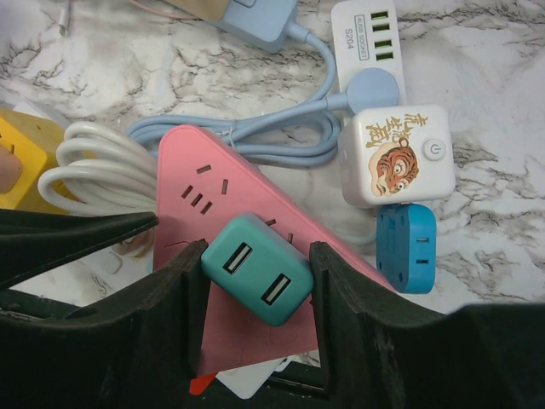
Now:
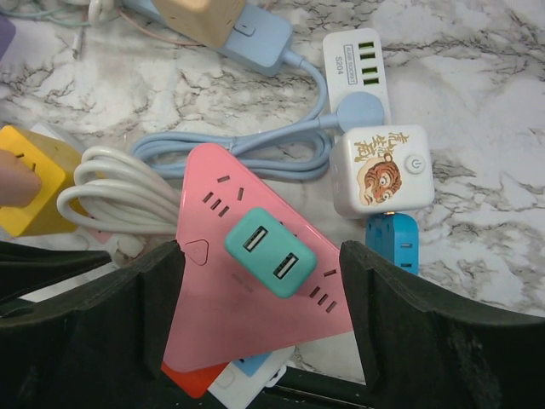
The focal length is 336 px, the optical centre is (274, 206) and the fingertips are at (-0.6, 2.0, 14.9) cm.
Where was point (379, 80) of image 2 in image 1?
[393, 55]
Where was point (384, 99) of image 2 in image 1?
[399, 76]
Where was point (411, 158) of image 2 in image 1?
[430, 143]
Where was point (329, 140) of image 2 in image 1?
[337, 122]
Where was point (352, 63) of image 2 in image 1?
[363, 36]
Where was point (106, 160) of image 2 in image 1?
[93, 138]
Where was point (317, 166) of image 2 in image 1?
[324, 151]
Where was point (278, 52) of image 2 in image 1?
[281, 25]
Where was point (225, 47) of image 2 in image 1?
[223, 20]
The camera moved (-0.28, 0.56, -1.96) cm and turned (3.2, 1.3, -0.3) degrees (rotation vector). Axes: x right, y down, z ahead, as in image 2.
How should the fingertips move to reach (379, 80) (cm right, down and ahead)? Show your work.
In image 1: (393, 55)
Lens distortion: small
Without the rotation = (393, 55) rotated by (-3.2, -1.3, 0.3) degrees = (383, 79)
Shift in x = 383 − 379 = 4 px, too small to triangulate
Depth by eye ≈ 27.7 cm
Right of the camera = (x − centre x) × depth ÷ focal length = (379 − 274) × 27.7 ÷ 336 = 8.7 cm
Down from the camera = (y − centre y) × depth ÷ focal length = (80 − 206) × 27.7 ÷ 336 = -10.4 cm
Offset = (right, down, depth) − fingertips = (8.7, -10.4, 27.7) − (-0.6, 2.0, 14.9) = (9.3, -12.4, 12.8) cm
Between the fingers? no
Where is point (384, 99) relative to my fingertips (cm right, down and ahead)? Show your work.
In image 1: (399, 76)
Lens distortion: small
Without the rotation = (399, 76) rotated by (-3.2, -1.3, 0.3) degrees = (389, 99)
Shift in x = 389 − 384 = 5 px, too small to triangulate
Depth by eye ≈ 27.5 cm
Right of the camera = (x − centre x) × depth ÷ focal length = (384 − 274) × 27.5 ÷ 336 = 9.0 cm
Down from the camera = (y − centre y) × depth ÷ focal length = (99 − 206) × 27.5 ÷ 336 = -8.8 cm
Offset = (right, down, depth) − fingertips = (9.0, -8.8, 27.5) − (-0.6, 2.0, 14.9) = (9.6, -10.8, 12.6) cm
Between the fingers? no
